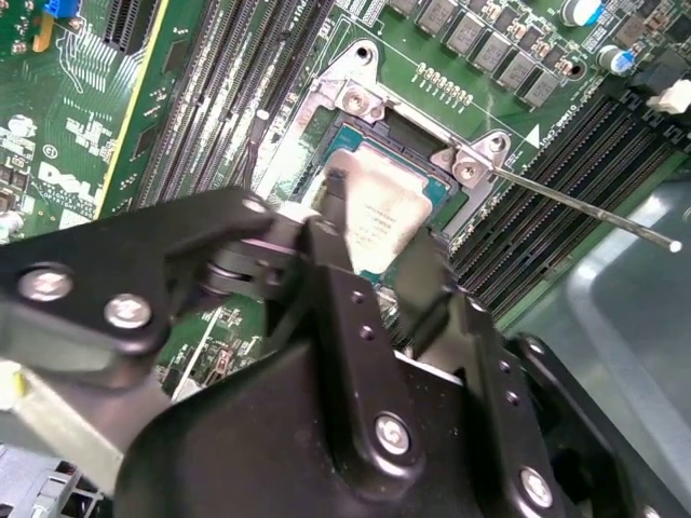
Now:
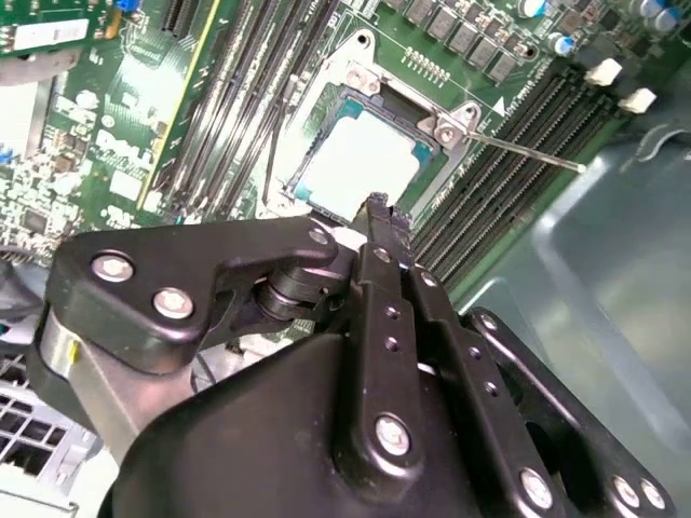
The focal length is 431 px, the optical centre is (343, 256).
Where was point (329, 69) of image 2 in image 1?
[321, 90]
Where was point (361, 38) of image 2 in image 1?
[360, 51]
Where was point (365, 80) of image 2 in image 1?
[366, 104]
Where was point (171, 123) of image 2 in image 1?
[114, 162]
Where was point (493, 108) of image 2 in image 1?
[526, 138]
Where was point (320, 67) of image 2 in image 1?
[309, 87]
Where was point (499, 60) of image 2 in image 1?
[537, 81]
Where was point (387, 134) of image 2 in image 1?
[393, 170]
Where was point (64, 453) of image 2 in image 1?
out of view
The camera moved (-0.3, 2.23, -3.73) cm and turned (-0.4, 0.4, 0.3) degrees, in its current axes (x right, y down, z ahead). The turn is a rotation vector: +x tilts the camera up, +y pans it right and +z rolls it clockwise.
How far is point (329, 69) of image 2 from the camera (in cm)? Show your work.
In image 1: (321, 90)
Lens distortion: small
Without the rotation = (321, 90) rotated by (0.4, -0.4, -0.3) degrees = (317, 87)
Disparity in y = 87 − 69 = 18 px
Pixels from centre = 87 − 256 = -169 px
Depth = (focal length × move down − pixels from centre × move ahead) / disparity = (431 × 2.23 − (-169) × (-3.73)) / 18 = (961.13 − 630.37) / 18 = 330.76 / 18 = 18.4 cm
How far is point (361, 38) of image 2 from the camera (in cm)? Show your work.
In image 1: (360, 51)
Lens distortion: small
Without the rotation = (360, 51) rotated by (0.4, -0.4, -0.3) degrees = (356, 47)
Disparity in y = 47 − 38 = 9 px, too small to triangulate
Depth ≈ 17.4 cm
